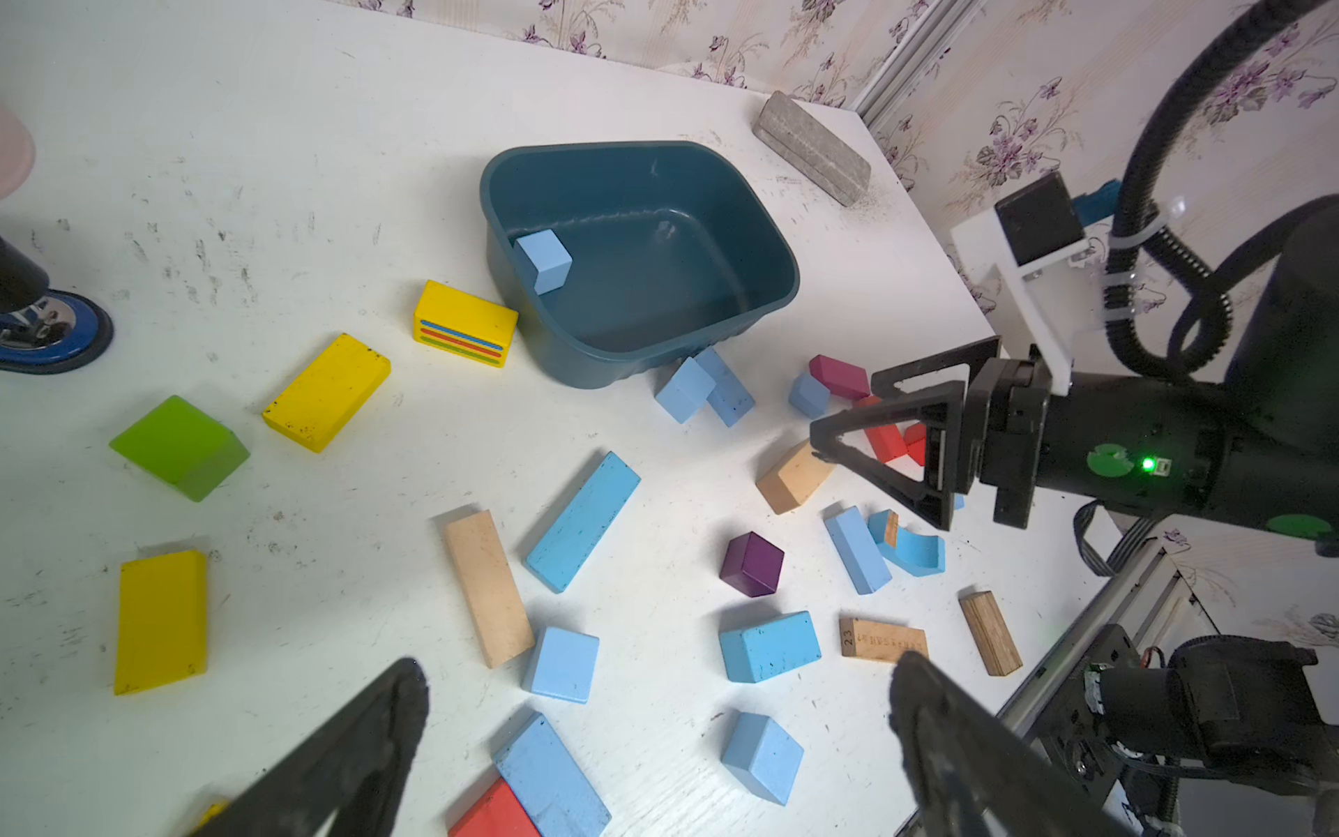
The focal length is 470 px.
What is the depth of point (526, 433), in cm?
31.2
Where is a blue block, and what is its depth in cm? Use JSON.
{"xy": [565, 547], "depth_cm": 28.1}
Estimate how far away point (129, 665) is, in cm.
19.1
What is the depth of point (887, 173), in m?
0.72
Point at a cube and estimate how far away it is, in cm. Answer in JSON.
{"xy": [174, 443], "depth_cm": 21.1}
